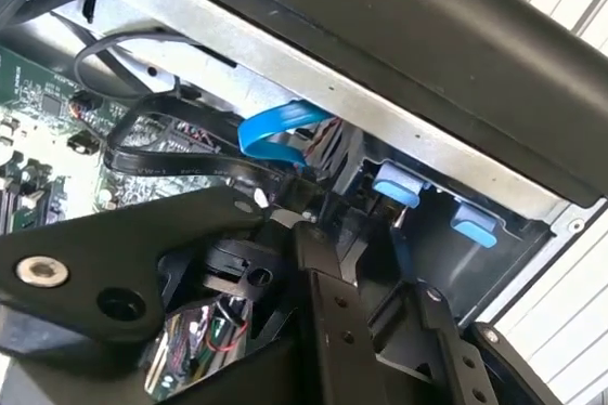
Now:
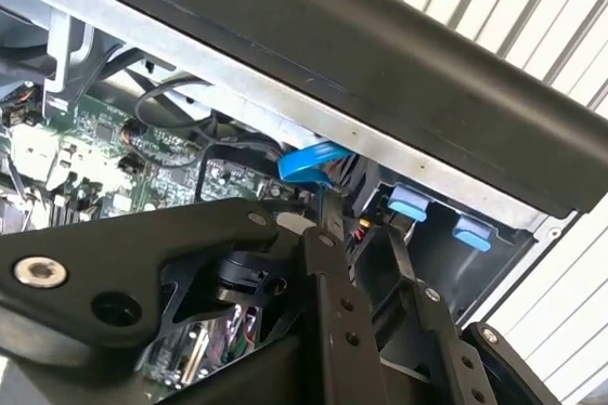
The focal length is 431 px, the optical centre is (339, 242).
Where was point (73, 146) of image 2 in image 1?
[15, 121]
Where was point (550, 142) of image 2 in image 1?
[578, 109]
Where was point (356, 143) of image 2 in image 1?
[337, 104]
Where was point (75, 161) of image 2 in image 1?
[18, 138]
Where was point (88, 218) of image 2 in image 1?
[32, 204]
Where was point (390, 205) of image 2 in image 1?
[375, 186]
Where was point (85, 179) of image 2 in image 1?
[31, 160]
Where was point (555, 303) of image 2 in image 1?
[550, 310]
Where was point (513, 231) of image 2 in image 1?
[523, 223]
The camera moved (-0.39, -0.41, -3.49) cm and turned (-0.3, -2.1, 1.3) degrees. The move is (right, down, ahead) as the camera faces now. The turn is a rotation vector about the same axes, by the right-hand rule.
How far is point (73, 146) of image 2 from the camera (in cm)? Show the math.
Match in image 1: (15, 121)
Lens distortion: small
With the camera's turn undone = (15, 121) rotated by (0.3, 2.1, -1.3) degrees = (36, 129)
Disparity in x = 36 - 73 = -37 px
Pixels from centre = 36 - 339 = -303 px
Depth = (focal length * move right - pixels from centre * move ahead) / disparity = (431 * (-0.39) - (-303) * (-3.49)) / (-37) = (-168.09 - 1057.47) / (-37) = -1225.56 / (-37) = 33.1 cm
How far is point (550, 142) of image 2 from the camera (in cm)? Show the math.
Match in image 1: (578, 109)
Lens distortion: small
With the camera's turn undone = (578, 109) rotated by (0.3, 2.1, -1.3) degrees = (596, 98)
Disparity in x = 596 - 550 = 46 px
Pixels from centre = 596 - 339 = 257 px
Depth = (focal length * move right - pixels from centre * move ahead) / disparity = (431 * (-0.39) - 257 * (-3.49)) / 46 = (-168.09 - (-896.93)) / 46 = 728.84 / 46 = 15.8 cm
